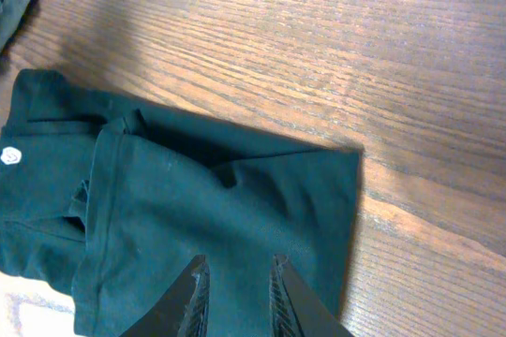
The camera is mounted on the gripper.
from the fingertips, is the small white label located at (10, 158) under 6.2 in away
=> no
how far ahead of the gripper tips is the cloth located at (141, 185) along its axis
Measure in inches.
=> 5.8 in
Is the cloth located at (141, 185) sitting left or right of the fingertips?
=> left
